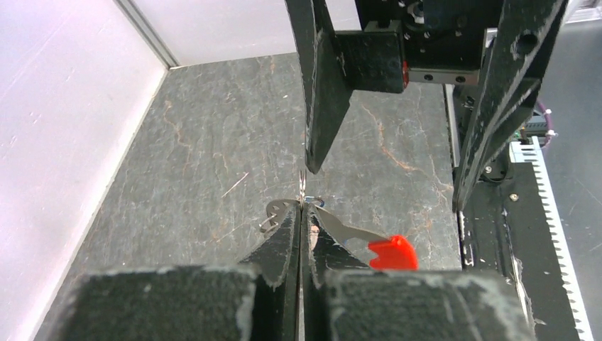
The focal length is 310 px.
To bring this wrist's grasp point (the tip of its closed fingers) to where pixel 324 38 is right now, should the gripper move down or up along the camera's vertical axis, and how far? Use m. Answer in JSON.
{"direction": "up", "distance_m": 0.099}

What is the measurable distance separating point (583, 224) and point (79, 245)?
0.87 m

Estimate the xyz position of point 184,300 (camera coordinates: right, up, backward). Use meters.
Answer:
(-0.013, -0.013, -0.031)

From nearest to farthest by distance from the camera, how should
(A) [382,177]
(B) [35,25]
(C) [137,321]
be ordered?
1. (C) [137,321]
2. (A) [382,177]
3. (B) [35,25]

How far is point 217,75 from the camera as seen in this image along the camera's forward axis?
79.1 cm

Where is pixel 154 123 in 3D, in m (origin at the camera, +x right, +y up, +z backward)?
(-0.374, 0.117, -0.754)

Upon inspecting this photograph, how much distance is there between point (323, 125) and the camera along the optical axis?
0.20 metres

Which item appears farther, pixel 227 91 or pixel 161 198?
pixel 227 91

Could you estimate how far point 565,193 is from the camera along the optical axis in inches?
17.37

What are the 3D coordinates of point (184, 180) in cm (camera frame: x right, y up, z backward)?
(-25.0, -1.9, -63.5)

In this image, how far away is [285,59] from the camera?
2.476ft

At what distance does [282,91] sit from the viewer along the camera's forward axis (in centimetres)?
69.8

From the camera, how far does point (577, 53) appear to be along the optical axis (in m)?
0.56

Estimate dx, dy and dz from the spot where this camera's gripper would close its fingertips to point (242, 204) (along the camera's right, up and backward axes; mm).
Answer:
(-115, -44, -420)

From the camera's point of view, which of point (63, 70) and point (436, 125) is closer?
point (436, 125)

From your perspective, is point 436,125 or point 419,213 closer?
point 419,213

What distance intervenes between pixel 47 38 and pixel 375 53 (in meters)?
0.69

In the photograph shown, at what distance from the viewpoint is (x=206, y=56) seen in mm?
866

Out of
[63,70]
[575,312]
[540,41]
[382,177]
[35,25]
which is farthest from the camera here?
[63,70]

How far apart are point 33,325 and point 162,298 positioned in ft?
2.46

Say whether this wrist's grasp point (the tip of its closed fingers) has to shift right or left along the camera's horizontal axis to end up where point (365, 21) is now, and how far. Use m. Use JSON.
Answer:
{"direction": "right", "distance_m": 0.040}

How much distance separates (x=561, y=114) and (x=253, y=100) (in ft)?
1.92

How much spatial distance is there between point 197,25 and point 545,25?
0.82 meters

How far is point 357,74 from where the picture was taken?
8.56 inches

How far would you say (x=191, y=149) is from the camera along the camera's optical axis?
2.217ft

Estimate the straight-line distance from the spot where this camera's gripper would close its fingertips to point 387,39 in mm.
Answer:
117

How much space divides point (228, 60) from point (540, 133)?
2.311 ft
